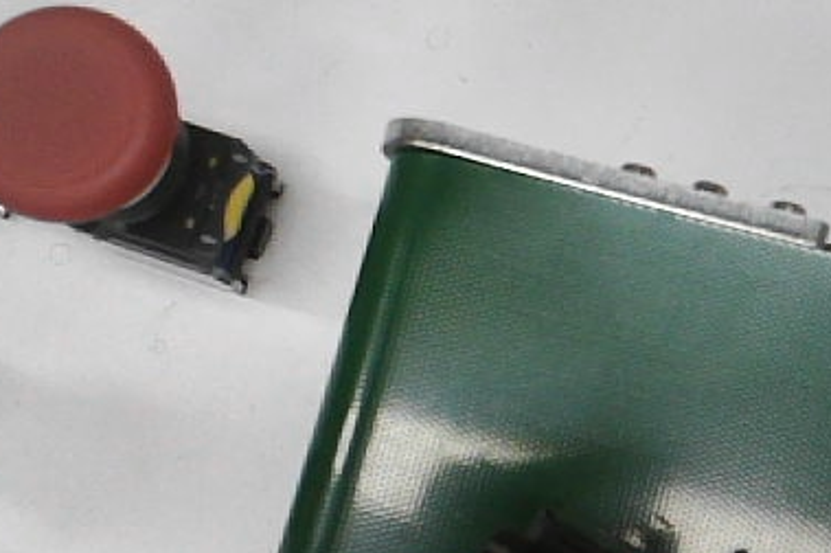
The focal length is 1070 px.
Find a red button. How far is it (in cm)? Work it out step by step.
Location: (64, 99)
Edges: (65, 7), (65, 220)
Apparent span = 220 - 7 = 213 px
True span ≈ 3.7 cm
Distance from the camera = focal length * true span / apparent span = 1070 * 3.7 / 213 = 18.6 cm
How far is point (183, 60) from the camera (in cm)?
26.5
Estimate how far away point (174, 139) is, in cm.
19.0
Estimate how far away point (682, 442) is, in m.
0.186
